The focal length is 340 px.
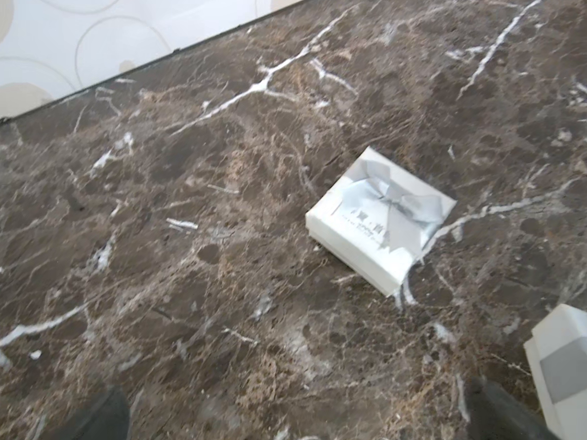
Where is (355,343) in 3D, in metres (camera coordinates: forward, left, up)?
(0.224, -0.040, -0.074)

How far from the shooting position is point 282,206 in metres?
0.275

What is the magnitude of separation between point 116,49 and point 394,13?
1.067 feet

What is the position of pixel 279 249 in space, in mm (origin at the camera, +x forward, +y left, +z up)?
(257, 11, -20)

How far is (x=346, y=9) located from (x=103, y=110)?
30.0cm

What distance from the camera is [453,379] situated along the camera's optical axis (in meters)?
0.212

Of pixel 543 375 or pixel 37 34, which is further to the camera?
pixel 37 34

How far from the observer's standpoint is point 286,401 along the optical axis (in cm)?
20.8

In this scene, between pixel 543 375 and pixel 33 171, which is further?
pixel 33 171

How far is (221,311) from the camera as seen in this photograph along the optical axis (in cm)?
23.5

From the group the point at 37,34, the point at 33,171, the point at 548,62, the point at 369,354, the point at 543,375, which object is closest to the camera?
the point at 543,375

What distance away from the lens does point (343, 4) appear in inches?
16.51

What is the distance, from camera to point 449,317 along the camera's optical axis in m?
0.230

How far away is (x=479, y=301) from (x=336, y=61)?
263mm

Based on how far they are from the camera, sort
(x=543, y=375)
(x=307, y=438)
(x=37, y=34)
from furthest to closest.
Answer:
(x=37, y=34), (x=307, y=438), (x=543, y=375)

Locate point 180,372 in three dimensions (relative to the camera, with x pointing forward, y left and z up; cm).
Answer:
(21.7, 7.0, -8.9)

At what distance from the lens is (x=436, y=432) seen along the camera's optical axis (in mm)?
199

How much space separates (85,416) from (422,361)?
0.193 meters

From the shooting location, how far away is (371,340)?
0.737 feet

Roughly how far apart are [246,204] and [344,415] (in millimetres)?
156

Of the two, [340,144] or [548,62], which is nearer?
[340,144]

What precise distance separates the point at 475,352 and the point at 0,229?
1.164 ft

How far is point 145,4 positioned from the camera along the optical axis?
1.186 ft
